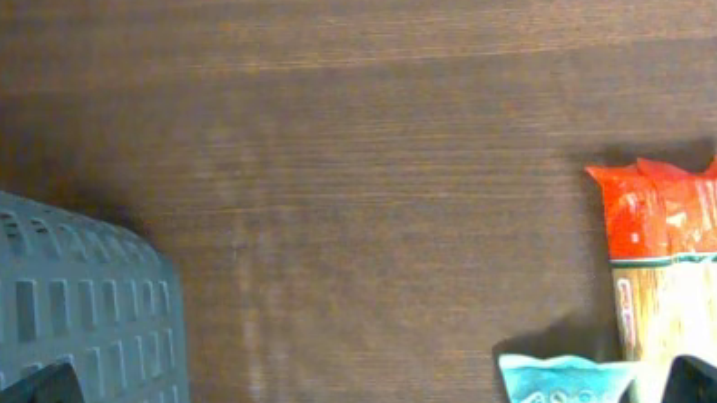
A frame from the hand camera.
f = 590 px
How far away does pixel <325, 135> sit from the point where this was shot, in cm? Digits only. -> 44.0
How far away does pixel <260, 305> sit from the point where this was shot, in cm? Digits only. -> 43.6
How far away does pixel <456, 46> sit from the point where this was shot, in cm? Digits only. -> 42.6
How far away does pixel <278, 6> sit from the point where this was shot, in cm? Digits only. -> 45.8
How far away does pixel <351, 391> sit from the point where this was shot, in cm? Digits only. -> 41.6
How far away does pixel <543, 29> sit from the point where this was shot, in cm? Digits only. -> 41.4
